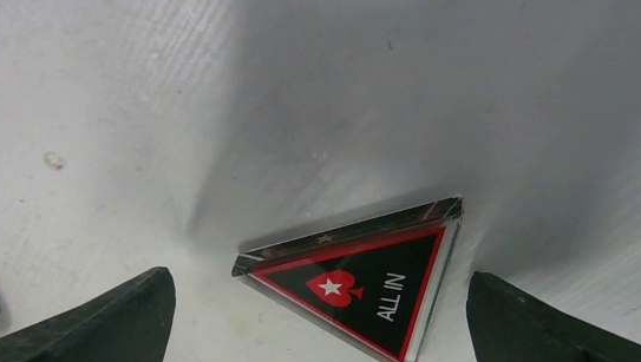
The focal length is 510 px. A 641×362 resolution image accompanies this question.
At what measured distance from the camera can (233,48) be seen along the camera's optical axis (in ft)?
0.403

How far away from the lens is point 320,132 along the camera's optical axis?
0.132m

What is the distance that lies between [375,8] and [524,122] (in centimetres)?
4.4

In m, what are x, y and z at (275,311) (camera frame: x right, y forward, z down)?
(-0.015, 0.172, 0.045)

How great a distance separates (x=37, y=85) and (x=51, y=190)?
35 mm

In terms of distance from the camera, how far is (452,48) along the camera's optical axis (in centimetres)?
11.5

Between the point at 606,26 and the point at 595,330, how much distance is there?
0.204 feet

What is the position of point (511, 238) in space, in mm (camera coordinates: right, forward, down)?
(53, 140, 16)

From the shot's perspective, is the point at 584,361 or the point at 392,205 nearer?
the point at 584,361

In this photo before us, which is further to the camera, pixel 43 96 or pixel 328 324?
pixel 328 324

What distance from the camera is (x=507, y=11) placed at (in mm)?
108

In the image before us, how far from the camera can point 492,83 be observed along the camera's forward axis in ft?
0.385

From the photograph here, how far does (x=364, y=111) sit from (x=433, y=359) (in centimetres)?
9.6

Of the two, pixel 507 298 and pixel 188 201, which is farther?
pixel 188 201

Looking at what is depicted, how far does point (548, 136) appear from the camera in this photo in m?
0.122

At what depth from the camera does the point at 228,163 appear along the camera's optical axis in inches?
5.55

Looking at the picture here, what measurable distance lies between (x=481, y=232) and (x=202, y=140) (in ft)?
0.263

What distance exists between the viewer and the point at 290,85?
0.126m

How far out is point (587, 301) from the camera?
14.9cm

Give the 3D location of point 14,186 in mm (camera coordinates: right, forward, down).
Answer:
(-94, 159, 2)

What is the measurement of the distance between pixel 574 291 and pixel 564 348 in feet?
0.224

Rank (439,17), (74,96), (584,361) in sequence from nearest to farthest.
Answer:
(584,361) → (439,17) → (74,96)

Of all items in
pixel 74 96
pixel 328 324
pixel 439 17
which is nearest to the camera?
pixel 439 17
